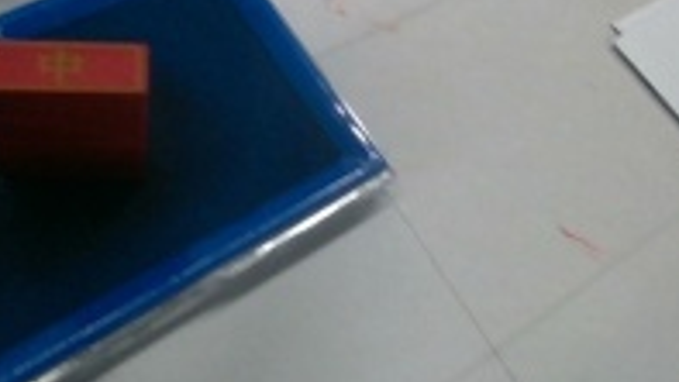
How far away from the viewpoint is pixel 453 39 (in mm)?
227

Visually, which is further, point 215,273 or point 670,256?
point 670,256

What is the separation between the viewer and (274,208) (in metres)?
0.178

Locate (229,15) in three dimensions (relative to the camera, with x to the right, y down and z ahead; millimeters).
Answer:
(-30, -47, 196)

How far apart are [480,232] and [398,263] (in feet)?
0.084

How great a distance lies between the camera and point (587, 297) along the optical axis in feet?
0.674

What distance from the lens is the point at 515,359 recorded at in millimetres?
195

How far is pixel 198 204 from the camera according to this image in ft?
0.573

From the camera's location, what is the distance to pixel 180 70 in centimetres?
18.7

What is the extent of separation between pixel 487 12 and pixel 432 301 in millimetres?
96

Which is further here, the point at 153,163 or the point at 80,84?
the point at 153,163

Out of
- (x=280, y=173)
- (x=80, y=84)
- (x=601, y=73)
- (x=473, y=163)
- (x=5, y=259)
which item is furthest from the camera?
(x=601, y=73)

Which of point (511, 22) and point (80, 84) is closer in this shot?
point (80, 84)

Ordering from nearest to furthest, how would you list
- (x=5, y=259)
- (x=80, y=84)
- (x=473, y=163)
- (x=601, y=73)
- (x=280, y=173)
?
(x=80, y=84) → (x=5, y=259) → (x=280, y=173) → (x=473, y=163) → (x=601, y=73)

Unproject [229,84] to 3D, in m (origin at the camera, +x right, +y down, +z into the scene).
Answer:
(-0.028, -0.027, 0.188)

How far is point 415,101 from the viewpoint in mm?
216

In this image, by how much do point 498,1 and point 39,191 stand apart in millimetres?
150

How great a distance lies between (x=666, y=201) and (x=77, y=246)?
163 mm

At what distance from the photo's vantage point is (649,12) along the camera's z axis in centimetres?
24.7

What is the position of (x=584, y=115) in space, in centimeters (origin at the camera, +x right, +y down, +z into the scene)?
(7.3, -2.3, 22.8)

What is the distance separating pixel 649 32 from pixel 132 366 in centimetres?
18.8

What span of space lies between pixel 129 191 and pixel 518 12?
13.7 centimetres

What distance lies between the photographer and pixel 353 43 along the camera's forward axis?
21.9 cm
